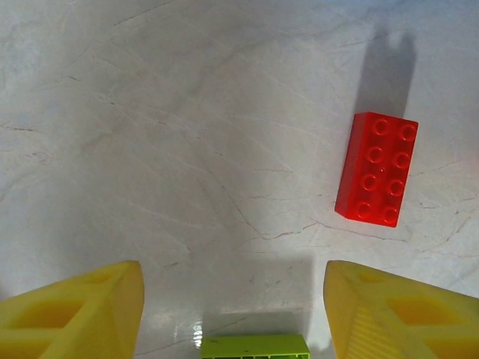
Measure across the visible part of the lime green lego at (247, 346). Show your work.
True size ≈ 6.3 cm
Opposite edges: (200, 346), (306, 346)
Apparent size = 306 - 200 = 106 px
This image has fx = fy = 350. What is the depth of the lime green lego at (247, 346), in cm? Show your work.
Distance = focal length * true size / apparent size = 350 * 6.3 / 106 = 20.8 cm
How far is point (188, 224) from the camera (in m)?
0.213
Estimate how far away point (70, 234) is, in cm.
21.0
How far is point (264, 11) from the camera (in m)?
0.210
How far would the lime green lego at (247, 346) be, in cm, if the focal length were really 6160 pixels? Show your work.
Distance = focal length * true size / apparent size = 6160 * 6.3 / 106 = 366.1 cm
